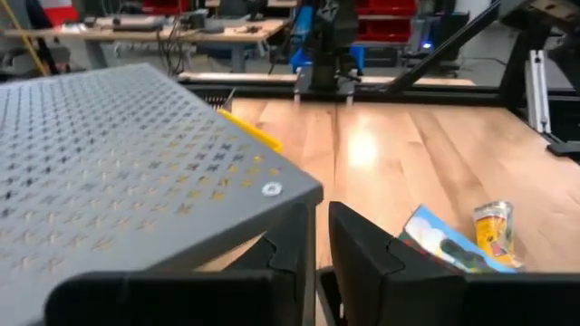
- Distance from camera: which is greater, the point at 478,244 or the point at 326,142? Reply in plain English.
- I'd go with the point at 326,142.
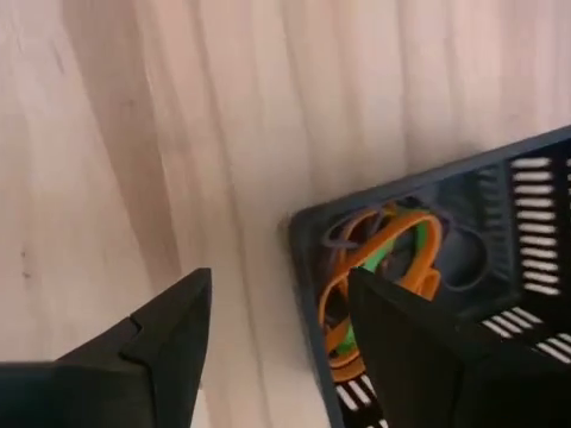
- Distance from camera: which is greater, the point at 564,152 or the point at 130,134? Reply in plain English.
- I'd go with the point at 564,152.
